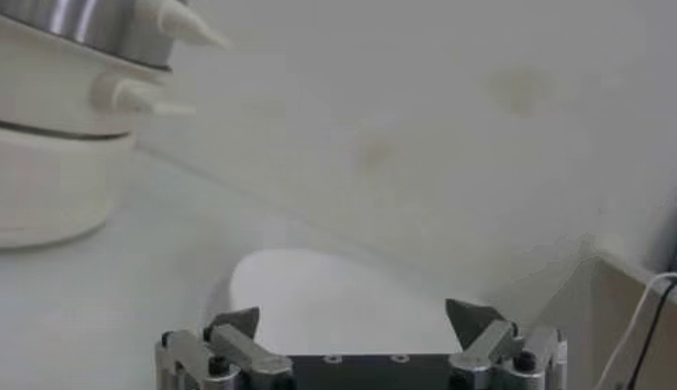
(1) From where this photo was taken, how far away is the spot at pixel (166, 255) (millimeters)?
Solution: Roughly 406mm.
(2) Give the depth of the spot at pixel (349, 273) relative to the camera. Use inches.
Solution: Roughly 19.7in.
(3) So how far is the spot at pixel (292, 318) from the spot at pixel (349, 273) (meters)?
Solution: Roughly 0.129m.
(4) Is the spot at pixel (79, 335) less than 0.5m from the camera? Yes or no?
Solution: Yes.
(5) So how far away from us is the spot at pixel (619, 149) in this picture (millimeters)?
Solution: Roughly 713mm.
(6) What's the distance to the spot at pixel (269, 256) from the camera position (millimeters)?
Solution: Roughly 428mm.
